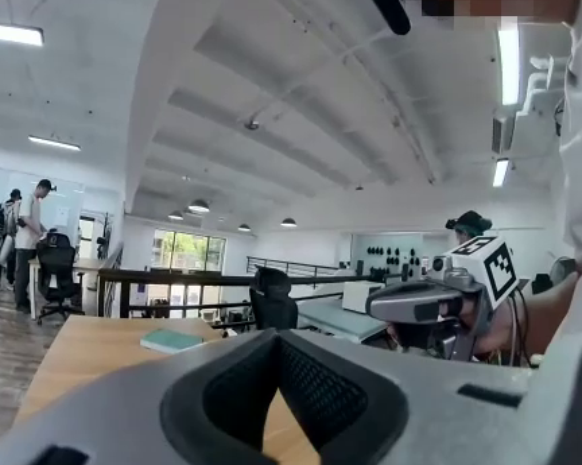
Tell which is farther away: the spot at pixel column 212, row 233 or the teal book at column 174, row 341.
spot at pixel column 212, row 233
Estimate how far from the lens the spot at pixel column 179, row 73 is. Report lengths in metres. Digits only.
2.35
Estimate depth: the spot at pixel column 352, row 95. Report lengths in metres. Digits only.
2.76
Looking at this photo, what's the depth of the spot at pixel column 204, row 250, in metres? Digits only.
5.66
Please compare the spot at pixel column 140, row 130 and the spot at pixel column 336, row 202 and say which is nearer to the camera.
spot at pixel column 140, row 130
